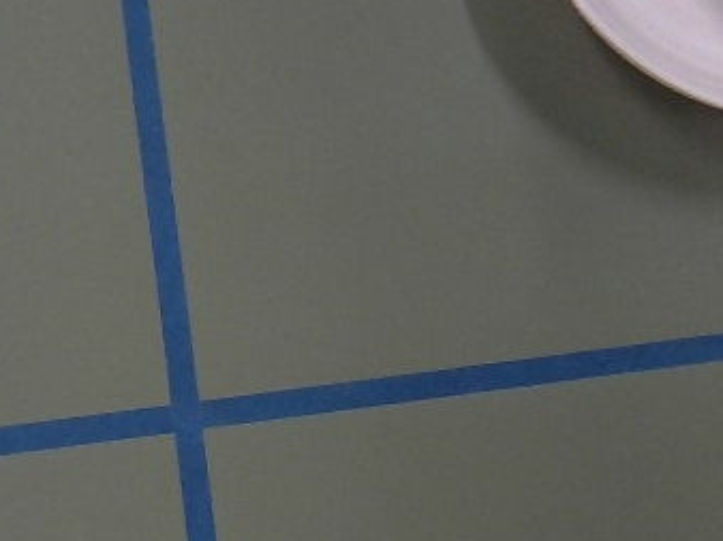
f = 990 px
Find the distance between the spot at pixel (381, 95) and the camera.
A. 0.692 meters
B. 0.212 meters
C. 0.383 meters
C. 0.383 meters
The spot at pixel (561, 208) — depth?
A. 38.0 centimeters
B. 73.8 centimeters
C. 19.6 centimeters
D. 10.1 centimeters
A. 38.0 centimeters
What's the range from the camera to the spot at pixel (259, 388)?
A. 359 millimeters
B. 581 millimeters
A. 359 millimeters
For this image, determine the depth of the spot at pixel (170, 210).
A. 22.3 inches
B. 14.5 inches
B. 14.5 inches
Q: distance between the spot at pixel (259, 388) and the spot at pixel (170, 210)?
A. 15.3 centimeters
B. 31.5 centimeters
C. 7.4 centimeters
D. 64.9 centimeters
C. 7.4 centimeters
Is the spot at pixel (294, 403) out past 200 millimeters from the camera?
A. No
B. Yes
B. Yes
